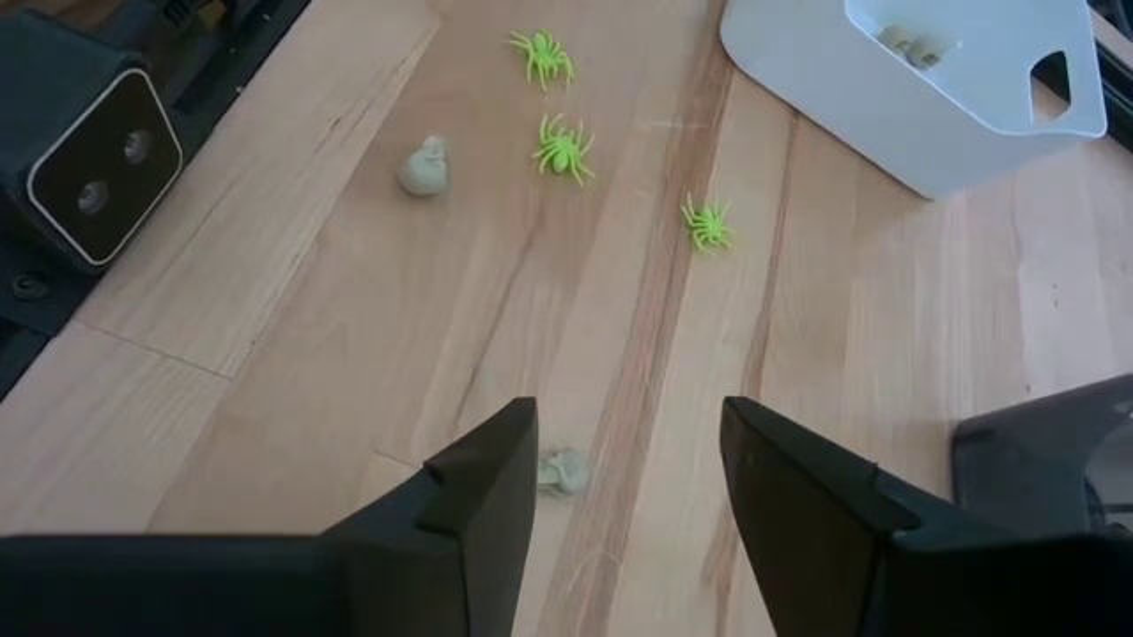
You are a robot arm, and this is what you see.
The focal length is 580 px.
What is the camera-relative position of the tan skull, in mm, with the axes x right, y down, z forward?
(-55, -54, 209)

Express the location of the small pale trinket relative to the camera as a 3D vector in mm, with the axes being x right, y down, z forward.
(-3, 53, 205)

